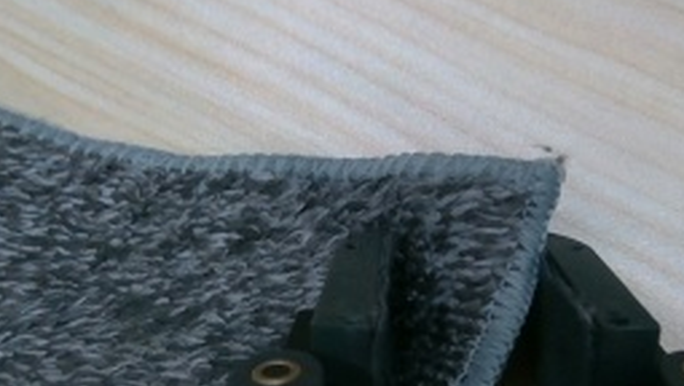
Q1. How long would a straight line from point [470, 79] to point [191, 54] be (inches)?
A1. I get 2.5 in.

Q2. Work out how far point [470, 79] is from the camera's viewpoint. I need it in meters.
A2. 0.130 m, roughly.

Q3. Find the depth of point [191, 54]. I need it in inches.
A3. It's roughly 5.6 in from the lens.

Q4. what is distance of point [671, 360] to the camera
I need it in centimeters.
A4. About 6.4 cm.

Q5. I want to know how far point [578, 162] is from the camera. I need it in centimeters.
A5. Estimated at 11.9 cm.

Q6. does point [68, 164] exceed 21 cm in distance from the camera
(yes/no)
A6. No.

